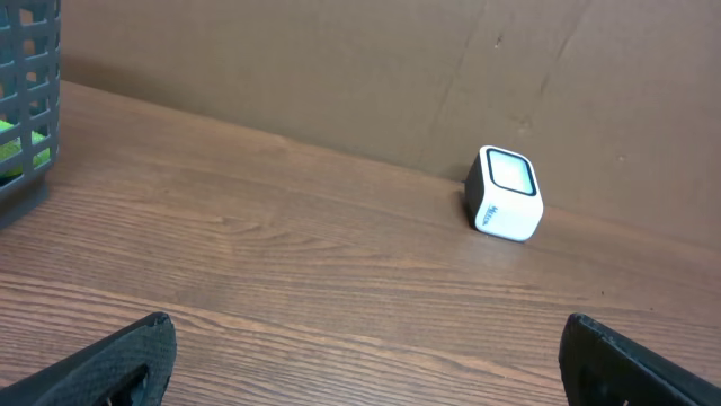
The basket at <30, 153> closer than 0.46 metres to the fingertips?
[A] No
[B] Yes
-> [B] Yes
